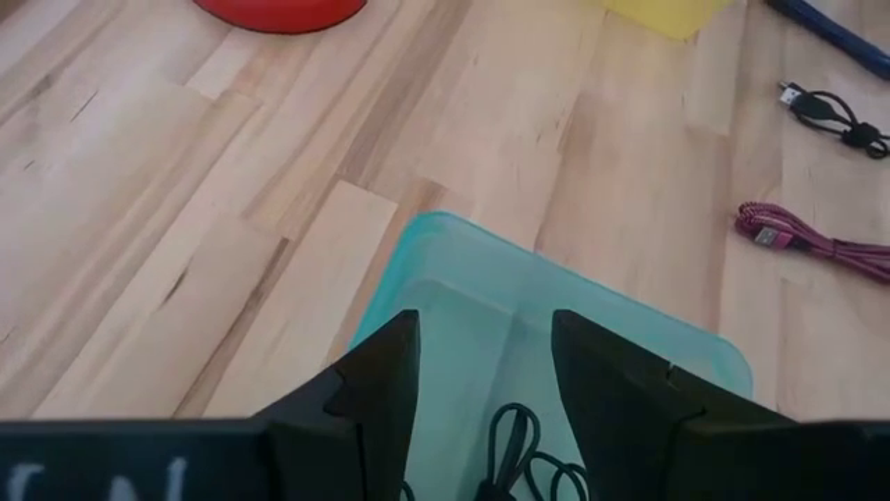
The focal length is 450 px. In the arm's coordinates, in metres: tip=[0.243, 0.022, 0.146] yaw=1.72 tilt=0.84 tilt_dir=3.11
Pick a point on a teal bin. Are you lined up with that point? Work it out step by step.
Teal bin: pixel (483, 287)
Where the gripper would land, going straight down: (412, 417)
Error right in the picture: about 0.040 m
Error up in the picture: about 0.075 m
Picture right, in the arm's axes = (cos(yaw), sin(yaw)) = (cos(1.72), sin(1.72)) = (-0.149, 0.989)
Picture up, in the arm's axes = (-sin(yaw), cos(yaw)) = (-0.989, -0.149)
Move = error right * picture right + error up * picture up = 0.040 * (-0.149, 0.989) + 0.075 * (-0.989, -0.149) = (-0.080, 0.028) m
New position = tip + move = (0.243, 0.022) + (-0.080, 0.028) = (0.163, 0.050) m
Length of the move = sqrt((-0.080)^2 + 0.028^2) = 0.085 m
Lined up (within 0.02 m)? 0.085 >= 0.02, so no
